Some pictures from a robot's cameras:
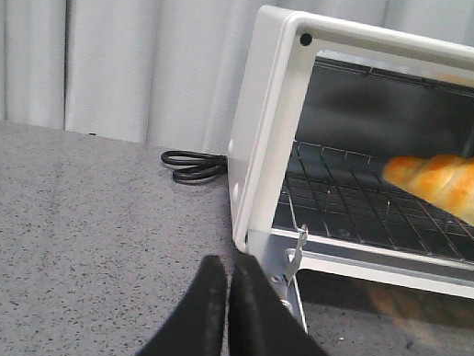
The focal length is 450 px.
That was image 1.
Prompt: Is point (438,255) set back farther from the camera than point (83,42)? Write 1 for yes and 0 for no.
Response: 0

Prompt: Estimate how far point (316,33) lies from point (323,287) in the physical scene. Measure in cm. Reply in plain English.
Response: My estimate is 20.1 cm.

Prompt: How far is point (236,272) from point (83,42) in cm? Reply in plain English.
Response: I'd say 53.3 cm.

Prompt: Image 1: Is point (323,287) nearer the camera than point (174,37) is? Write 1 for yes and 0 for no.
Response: 1

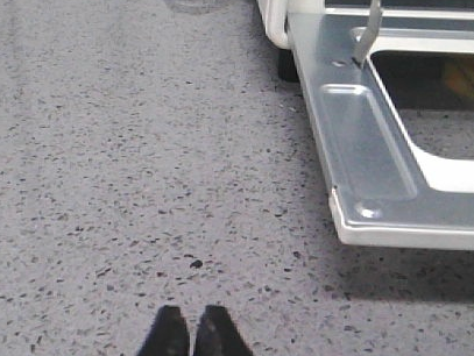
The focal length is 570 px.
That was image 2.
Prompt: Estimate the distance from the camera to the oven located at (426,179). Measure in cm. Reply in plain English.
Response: 17.5 cm or so.

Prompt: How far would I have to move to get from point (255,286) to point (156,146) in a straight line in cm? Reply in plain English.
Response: Somewhere around 9.8 cm.

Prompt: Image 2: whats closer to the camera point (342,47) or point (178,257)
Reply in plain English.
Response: Going with point (178,257).

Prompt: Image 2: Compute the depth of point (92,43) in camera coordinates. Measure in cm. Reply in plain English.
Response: I'd say 36.4 cm.

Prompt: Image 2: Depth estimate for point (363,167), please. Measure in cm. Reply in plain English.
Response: Roughly 17.9 cm from the viewpoint.

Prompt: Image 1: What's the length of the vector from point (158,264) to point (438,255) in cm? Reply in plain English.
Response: Looks like 22.9 cm.

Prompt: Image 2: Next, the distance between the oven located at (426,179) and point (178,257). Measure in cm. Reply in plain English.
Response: About 8.4 cm.

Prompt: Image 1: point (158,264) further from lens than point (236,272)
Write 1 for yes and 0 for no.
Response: 1

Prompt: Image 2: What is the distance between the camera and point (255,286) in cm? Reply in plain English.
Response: The camera is 18.9 cm from point (255,286).

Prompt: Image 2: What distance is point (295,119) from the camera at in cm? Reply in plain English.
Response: Maybe 28.9 cm.

